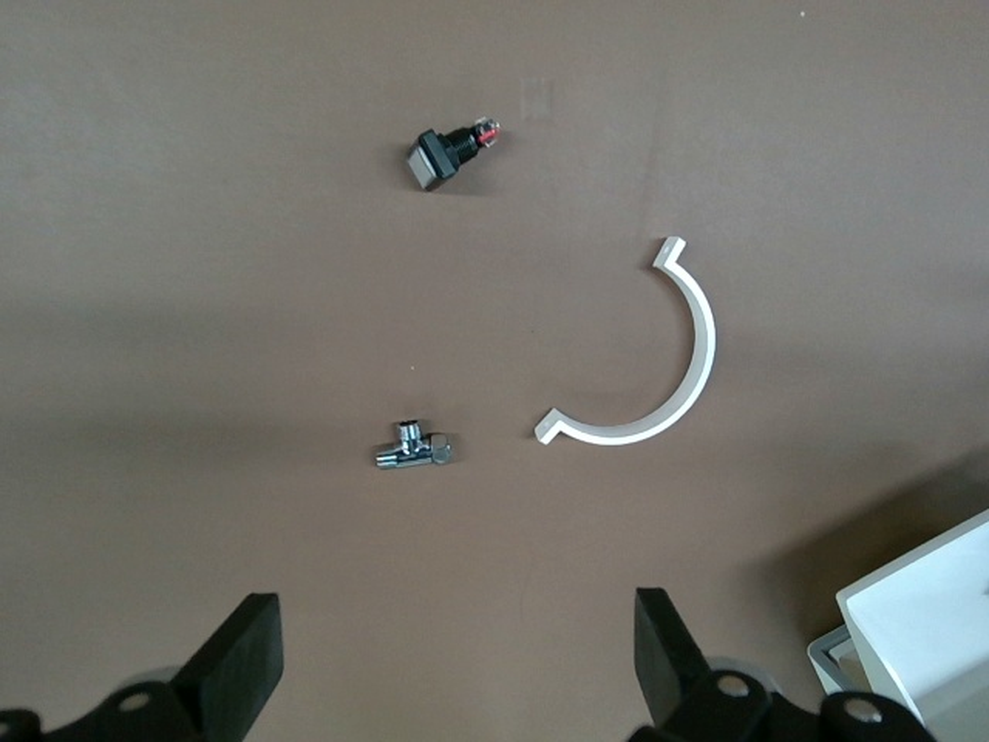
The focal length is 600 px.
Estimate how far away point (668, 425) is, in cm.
49.5
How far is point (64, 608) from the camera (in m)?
0.487
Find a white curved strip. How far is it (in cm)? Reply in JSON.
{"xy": [674, 408], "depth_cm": 49.6}
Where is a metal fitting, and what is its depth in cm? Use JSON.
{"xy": [418, 449], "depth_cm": 47.9}
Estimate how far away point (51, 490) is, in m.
0.464
